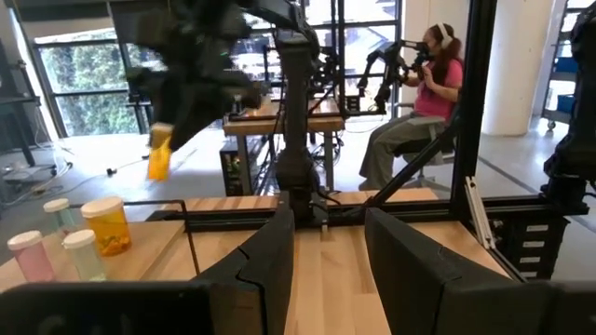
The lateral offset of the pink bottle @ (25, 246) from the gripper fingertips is 11.7 in left.
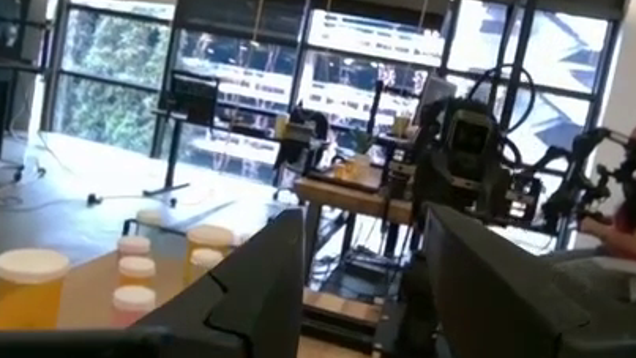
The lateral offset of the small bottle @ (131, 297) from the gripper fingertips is 5.3 in left.
